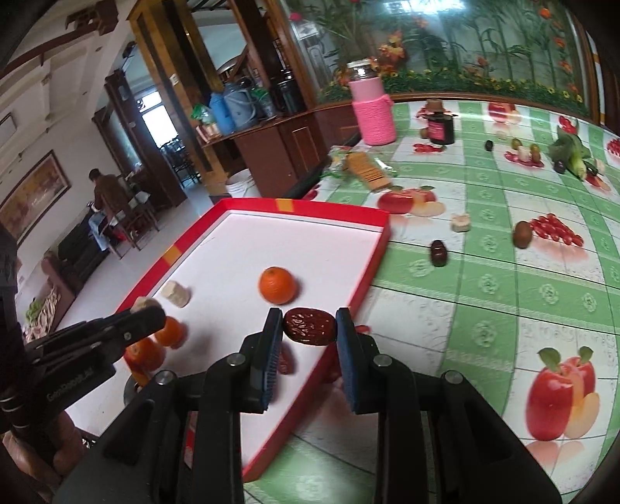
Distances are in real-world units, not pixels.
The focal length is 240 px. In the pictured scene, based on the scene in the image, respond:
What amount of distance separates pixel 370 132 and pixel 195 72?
198.3cm

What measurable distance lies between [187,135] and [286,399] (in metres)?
2.305

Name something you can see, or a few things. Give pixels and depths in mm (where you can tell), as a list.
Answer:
- loose date (438,252): 189 mm
- green fruit-print tablecloth (484,294): 155 mm
- beige chunk (460,223): 204 mm
- brown fruit (521,233)
- dark red date (309,325): 113 mm

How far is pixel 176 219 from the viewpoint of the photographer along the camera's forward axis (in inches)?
109.23

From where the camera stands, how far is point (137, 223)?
9.059ft

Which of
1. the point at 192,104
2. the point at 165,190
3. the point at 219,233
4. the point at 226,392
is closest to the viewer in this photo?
the point at 226,392

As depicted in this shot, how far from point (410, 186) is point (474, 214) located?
4.08 inches

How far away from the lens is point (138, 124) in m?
2.400

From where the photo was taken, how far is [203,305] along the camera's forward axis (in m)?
0.235

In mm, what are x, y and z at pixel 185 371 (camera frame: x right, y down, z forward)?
(-112, 107, 181)

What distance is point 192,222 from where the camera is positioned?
8.140ft

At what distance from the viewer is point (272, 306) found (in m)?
0.212

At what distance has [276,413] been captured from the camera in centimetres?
14.0

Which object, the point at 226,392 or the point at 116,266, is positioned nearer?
the point at 226,392

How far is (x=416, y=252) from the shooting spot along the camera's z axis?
21.6 centimetres

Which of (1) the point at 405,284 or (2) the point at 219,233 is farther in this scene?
(2) the point at 219,233

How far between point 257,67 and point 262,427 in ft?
5.552

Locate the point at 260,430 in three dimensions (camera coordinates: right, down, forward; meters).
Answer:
(-0.033, 0.123, 0.133)
